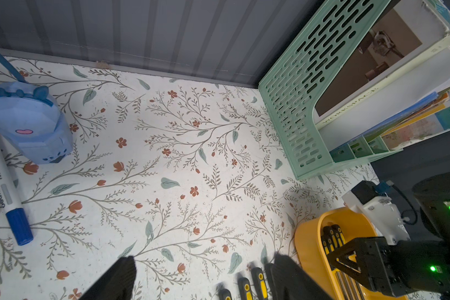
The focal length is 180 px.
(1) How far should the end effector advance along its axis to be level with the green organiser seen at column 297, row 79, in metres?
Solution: about 0.351 m
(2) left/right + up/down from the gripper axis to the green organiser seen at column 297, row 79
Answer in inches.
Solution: right 7.9 in; up 2.2 in
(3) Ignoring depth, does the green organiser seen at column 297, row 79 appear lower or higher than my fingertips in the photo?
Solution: higher
